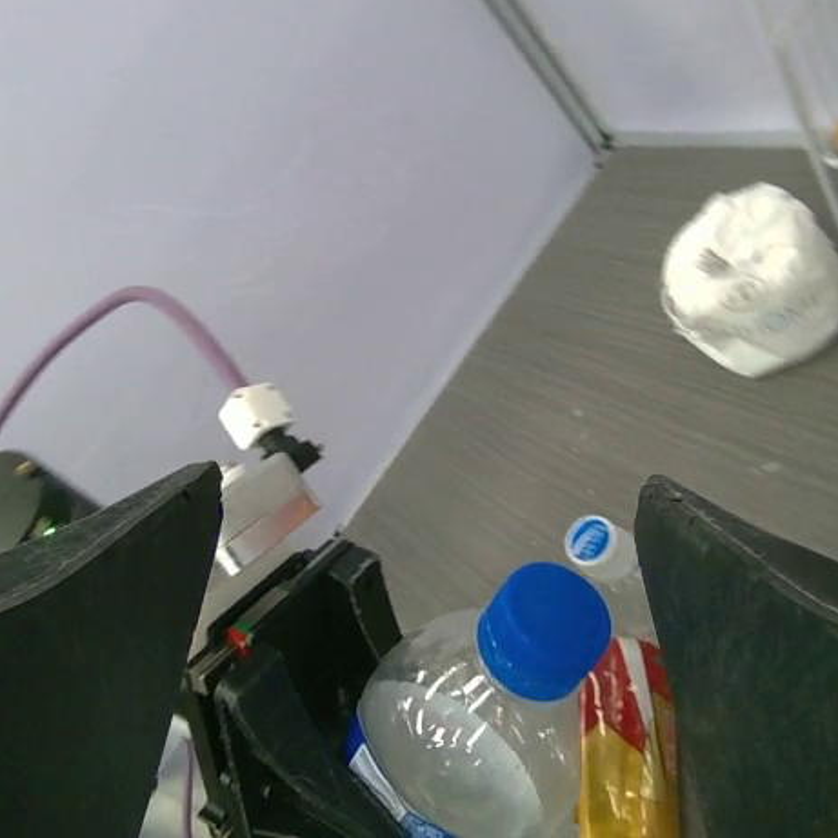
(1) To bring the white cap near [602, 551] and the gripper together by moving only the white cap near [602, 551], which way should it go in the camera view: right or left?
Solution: Left.
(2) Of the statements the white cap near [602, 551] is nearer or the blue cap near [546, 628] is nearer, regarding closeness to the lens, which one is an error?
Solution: The white cap is nearer.
